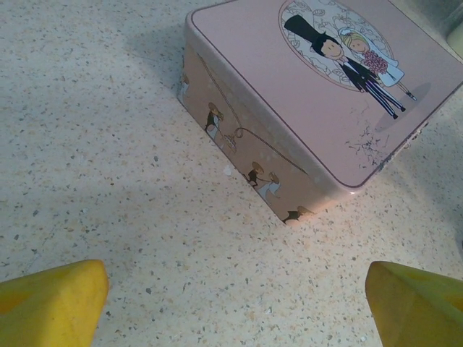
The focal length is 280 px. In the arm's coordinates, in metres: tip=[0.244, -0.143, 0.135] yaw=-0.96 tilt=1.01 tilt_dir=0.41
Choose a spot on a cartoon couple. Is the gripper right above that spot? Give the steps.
Cartoon couple: at (381, 71)
Where the gripper would land: (181, 302)
Gap right in the image ≈ 0.143 m
Gap up in the image ≈ 0.181 m
Image right, in the arm's axes = (cos(yaw), sin(yaw)) = (cos(-0.96), sin(-0.96)) = (0.574, -0.819)
Image up, in the arm's axes = (-sin(yaw), cos(yaw)) = (0.819, 0.574)
Move = gap right × image right + gap up × image up = 0.143 × (0.574, -0.819) + 0.181 × (0.819, 0.574) = (0.230, -0.013) m
Goal = tip + move = (0.244, -0.143) + (0.230, -0.013) = (0.474, -0.156) m
Length of the move = √(0.230² + (-0.013)²) = 0.230 m
Lined up (within 0.02 m)? 0.230 ≥ 0.02, so no
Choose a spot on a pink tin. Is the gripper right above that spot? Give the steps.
Pink tin: at (311, 90)
Where the gripper would land: (181, 302)
Gap right in the image ≈ 0.069 m
Gap up in the image ≈ 0.139 m
Image right, in the arm's axes = (cos(yaw), sin(yaw)) = (cos(-0.96), sin(-0.96)) = (0.574, -0.819)
Image up, in the arm's axes = (-sin(yaw), cos(yaw)) = (0.819, 0.574)
Move = gap right × image right + gap up × image up = 0.069 × (0.574, -0.819) + 0.139 × (0.819, 0.574) = (0.153, 0.023) m
Goal = tip + move = (0.244, -0.143) + (0.153, 0.023) = (0.397, -0.120) m
Length of the move = √(0.153² + 0.023²) = 0.155 m
Lined up (within 0.02 m)? 0.155 ≥ 0.02, so no
